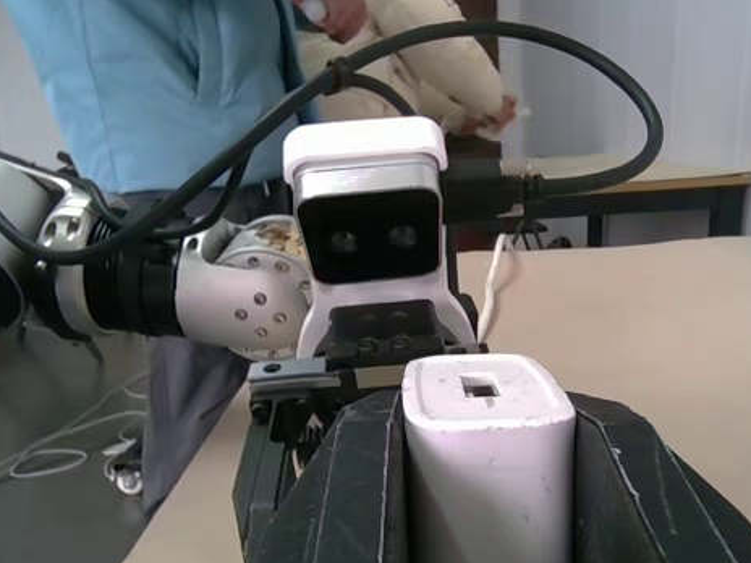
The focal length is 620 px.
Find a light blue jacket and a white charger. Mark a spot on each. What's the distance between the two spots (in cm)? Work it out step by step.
Light blue jacket: at (161, 55), depth ~ 81.2 cm
White charger: at (491, 421), depth ~ 7.7 cm
Difference across the image ~ 53.6 cm
Depth difference = 81.2 - 7.7 = 73.5 cm
Distance = sqrt(difference across the image**2 + depth difference**2) = sqrt(53.6**2 + 73.5**2) = 91.0 cm
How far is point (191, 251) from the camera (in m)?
0.267
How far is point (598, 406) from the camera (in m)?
0.082
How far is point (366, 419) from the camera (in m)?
0.080
